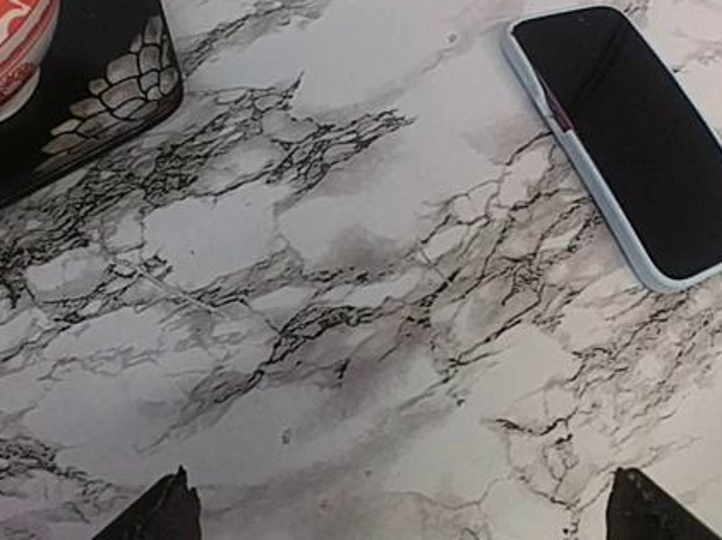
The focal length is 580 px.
Query: If the gripper is at the image centre, which way, left or right, must it move in the image to get away from the phone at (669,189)?
Result: Left.
Query: If this photo were printed across a two-page spread, which page would the phone be on, right or left?
Result: Right.
